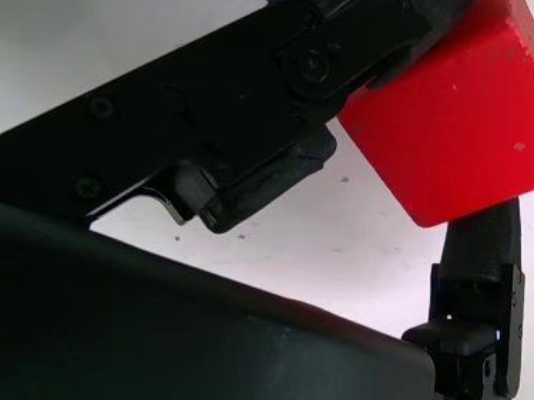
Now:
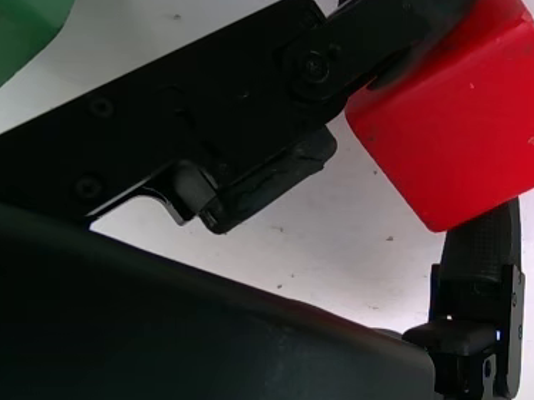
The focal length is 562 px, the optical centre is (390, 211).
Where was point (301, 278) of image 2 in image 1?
[264, 230]
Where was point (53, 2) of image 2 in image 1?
out of view
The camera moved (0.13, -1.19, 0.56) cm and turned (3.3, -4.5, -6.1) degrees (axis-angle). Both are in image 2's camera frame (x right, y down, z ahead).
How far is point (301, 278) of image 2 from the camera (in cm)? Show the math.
In image 1: (264, 230)
Lens distortion: small
With the camera's turn undone = (264, 230) rotated by (-3.3, 4.5, 6.1) degrees = (306, 251)
Parallax in y = 251 − 278 = -27 px
Pixels from centre = 251 − 211 = 40 px
Depth = (focal length × move down − pixels from centre × move ahead) / parallax = (562 × (-1.19) − 40 × 0.56) / (-27) = (-668.78 − 22.4) / (-27) = -691.18 / (-27) = 25.6 cm
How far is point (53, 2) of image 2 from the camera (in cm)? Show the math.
In image 1: out of view, so can't triangulate
Depth by eye ≈ 10.7 cm
